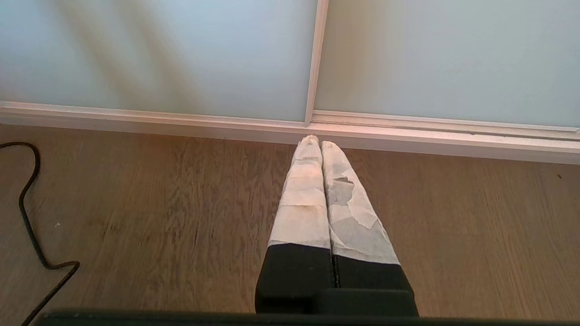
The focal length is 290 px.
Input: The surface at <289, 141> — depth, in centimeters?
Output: That's 78.0 cm.
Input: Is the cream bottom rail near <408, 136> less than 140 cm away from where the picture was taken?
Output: yep
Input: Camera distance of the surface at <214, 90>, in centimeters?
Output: That's 64.6 cm.
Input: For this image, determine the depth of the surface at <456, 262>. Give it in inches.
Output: 26.5 in or so.
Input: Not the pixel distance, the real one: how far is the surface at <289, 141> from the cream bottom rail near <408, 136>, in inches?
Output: Close to 11.9 in.
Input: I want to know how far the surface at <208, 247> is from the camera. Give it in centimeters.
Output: It's 66.8 cm away.
